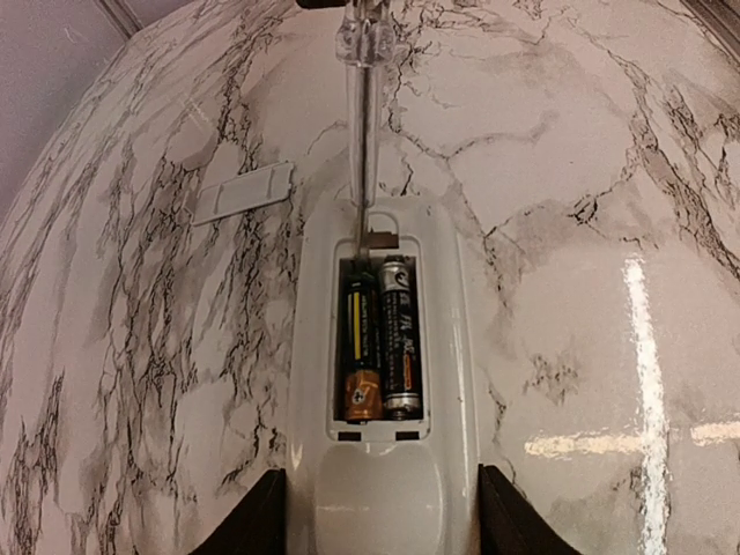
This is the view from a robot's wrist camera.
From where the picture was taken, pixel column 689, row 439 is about 8 cm away.
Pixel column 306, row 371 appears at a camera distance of 10 cm.
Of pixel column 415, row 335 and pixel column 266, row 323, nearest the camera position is pixel column 415, row 335.
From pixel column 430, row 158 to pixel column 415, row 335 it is 8 cm.
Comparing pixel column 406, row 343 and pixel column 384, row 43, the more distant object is pixel column 406, row 343.
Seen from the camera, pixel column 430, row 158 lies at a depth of 15 cm.
